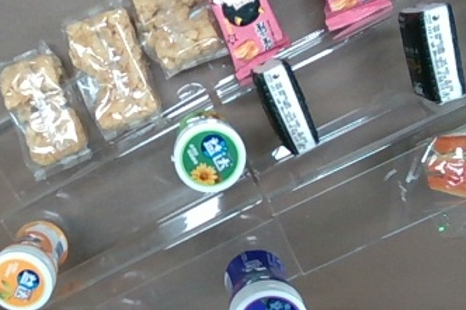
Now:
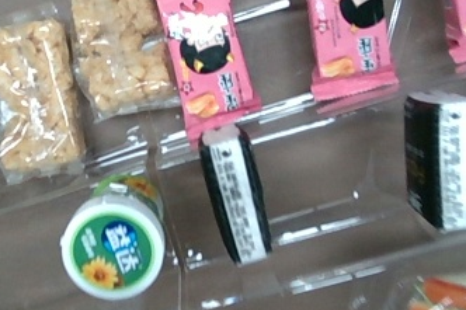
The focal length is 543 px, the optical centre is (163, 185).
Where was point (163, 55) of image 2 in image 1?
[209, 18]
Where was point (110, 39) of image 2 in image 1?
[165, 14]
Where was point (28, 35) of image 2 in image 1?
[104, 23]
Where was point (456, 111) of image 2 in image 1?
[435, 14]
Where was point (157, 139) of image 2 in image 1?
[212, 85]
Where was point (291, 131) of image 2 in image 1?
[317, 56]
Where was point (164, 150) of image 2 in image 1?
[219, 93]
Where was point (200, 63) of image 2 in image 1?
[239, 19]
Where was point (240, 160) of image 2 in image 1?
[286, 79]
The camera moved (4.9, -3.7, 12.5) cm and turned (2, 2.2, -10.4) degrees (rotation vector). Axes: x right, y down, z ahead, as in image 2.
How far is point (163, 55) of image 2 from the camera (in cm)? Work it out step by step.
In image 1: (209, 18)
Lens distortion: small
Without the rotation = (209, 18) rotated by (-2, -2.2, 10.4) degrees = (215, 48)
Parallax in x = 215 - 163 = 52 px
Pixels from centre = 215 - 163 = 52 px
Depth = (focal length × move right - pixels from centre × move ahead) / parallax = (543 × 4.9 - 52 × 12.5) / 52 = (2660.7 - 650) / 52 = 2010.7 / 52 = 38.7 cm
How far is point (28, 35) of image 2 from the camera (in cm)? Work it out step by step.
In image 1: (104, 23)
Lens distortion: small
Without the rotation = (104, 23) rotated by (-2, -2.2, 10.4) degrees = (112, 33)
Parallax in x = 112 - 28 = 84 px
Pixels from centre = 112 - 163 = -51 px
Depth = (focal length × move right - pixels from centre × move ahead) / parallax = (543 × 4.9 - (-51) × 12.5) / 84 = (2660.7 - (-637.5)) / 84 = 3298.2 / 84 = 39.3 cm
